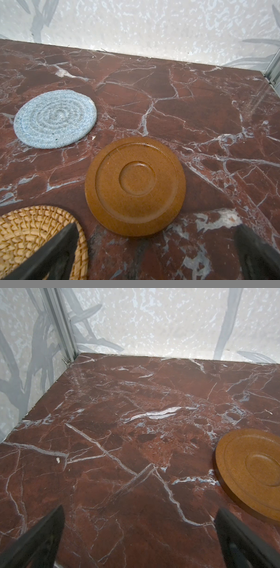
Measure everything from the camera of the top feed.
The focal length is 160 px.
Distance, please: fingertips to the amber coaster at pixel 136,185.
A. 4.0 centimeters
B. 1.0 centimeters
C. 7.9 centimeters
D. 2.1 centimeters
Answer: C
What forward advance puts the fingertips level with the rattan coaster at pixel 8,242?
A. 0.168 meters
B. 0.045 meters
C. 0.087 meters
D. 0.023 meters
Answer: D
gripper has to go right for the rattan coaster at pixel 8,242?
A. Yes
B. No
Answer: B
